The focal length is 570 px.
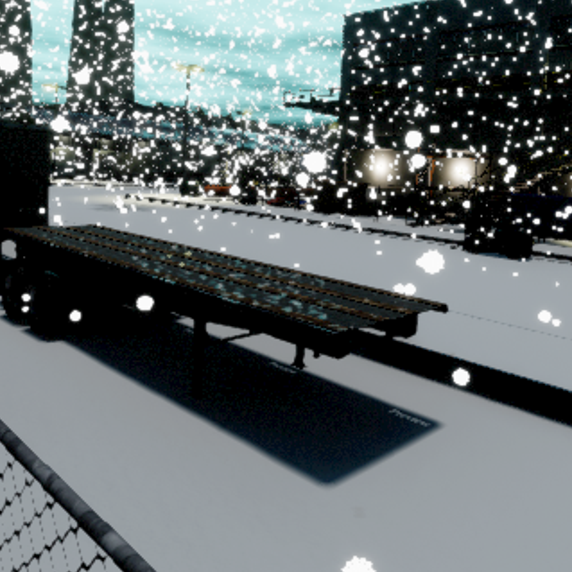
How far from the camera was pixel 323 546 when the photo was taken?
17.6ft

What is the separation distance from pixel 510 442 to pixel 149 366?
5.58 metres

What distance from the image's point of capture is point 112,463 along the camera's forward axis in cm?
649

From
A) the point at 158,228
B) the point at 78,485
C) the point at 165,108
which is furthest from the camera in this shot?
the point at 165,108

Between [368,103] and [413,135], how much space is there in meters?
34.5

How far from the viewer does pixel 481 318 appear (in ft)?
36.8

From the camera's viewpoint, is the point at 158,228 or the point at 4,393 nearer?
the point at 4,393

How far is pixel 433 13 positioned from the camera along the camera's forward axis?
36.0 meters

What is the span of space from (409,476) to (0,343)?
7.63 m

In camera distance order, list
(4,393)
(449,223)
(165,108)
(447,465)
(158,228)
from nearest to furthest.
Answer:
(447,465)
(4,393)
(158,228)
(449,223)
(165,108)

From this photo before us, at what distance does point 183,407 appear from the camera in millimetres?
8261

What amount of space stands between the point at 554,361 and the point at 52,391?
7.34 metres

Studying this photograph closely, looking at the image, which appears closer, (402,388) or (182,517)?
(182,517)

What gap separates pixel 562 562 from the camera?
16.7 ft

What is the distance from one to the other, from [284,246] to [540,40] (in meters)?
21.6

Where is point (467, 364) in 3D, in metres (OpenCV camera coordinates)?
(2.81, 1.16, 8.76)

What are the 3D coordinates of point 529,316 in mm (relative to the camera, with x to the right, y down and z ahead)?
(5562, 654, 12585)

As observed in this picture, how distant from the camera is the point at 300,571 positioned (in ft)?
16.3

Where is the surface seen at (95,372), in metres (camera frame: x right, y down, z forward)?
(-2.79, 1.20, 9.58)

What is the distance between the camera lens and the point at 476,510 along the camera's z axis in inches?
230

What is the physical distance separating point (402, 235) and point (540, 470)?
20807 mm

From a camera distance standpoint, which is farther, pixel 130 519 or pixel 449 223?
pixel 449 223

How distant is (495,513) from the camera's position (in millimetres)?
5779
